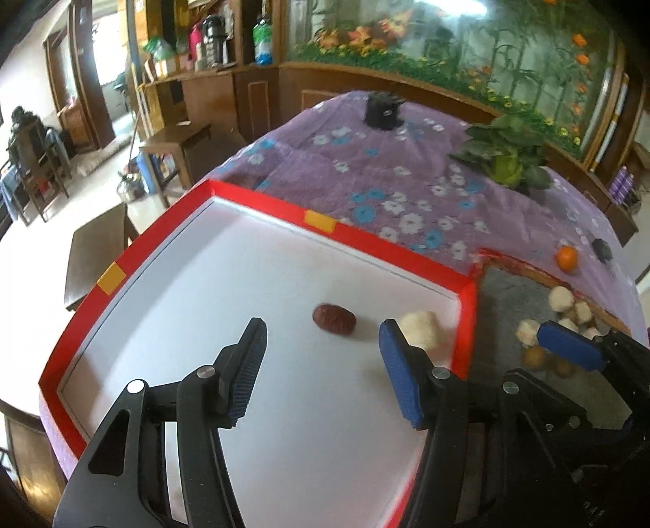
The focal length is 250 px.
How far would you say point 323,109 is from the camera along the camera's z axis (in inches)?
16.07

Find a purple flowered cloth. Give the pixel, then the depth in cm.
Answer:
[386, 179], 28.6 cm

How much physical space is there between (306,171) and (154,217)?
1414 mm

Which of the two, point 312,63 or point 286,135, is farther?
point 312,63

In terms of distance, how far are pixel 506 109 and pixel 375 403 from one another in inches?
54.50

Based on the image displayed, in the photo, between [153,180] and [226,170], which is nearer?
[226,170]

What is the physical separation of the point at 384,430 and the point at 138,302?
0.20 m

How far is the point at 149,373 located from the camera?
0.13 m

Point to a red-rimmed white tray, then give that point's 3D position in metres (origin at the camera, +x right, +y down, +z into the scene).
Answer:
(260, 205), at (-0.055, -0.054, 0.217)

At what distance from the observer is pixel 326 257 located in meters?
0.20

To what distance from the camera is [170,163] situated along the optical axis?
136.8cm

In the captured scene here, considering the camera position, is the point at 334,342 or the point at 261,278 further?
the point at 261,278

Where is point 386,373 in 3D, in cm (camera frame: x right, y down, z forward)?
(4.2, 7.0, 14.8)

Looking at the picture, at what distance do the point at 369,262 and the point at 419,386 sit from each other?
13.8cm

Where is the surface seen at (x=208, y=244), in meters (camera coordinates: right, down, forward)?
(-0.099, -0.018, 0.202)

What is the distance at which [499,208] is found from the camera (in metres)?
0.28

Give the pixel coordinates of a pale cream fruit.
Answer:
(421,325)

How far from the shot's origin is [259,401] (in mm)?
132

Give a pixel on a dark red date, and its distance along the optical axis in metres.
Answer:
(334, 319), 0.160 metres

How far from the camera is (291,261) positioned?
0.20 m

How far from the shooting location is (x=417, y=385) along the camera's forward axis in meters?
0.07

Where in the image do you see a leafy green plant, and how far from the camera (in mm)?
[508,156], 274 mm

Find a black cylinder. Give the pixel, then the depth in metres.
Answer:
(382, 108), 0.355 metres
